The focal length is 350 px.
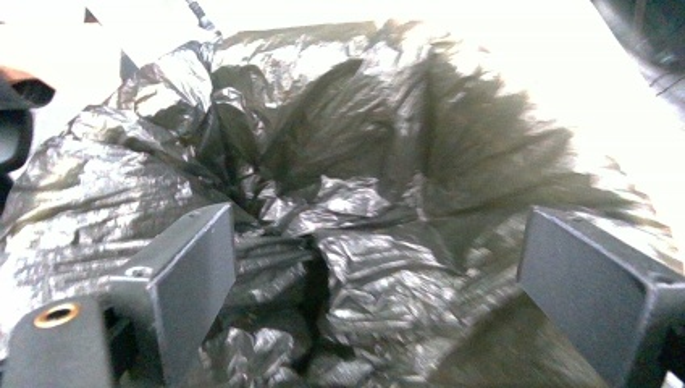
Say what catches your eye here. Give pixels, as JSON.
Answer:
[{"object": "bag", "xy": [356, 210]}]

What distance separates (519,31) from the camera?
421 mm

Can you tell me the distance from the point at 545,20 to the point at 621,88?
120mm

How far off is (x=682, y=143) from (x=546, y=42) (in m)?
0.179

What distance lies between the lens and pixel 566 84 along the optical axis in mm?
395

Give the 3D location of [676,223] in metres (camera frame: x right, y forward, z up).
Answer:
(0.325, 0.340, -0.029)

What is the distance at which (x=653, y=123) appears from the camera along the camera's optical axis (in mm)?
382

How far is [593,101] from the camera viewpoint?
15.33 inches

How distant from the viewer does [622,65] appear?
16.20 inches

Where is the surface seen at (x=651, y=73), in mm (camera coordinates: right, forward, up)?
(1180, 1330, 458)

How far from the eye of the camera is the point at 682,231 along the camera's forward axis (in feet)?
1.103

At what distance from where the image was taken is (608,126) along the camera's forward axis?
0.377m

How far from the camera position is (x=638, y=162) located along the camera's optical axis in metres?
0.363
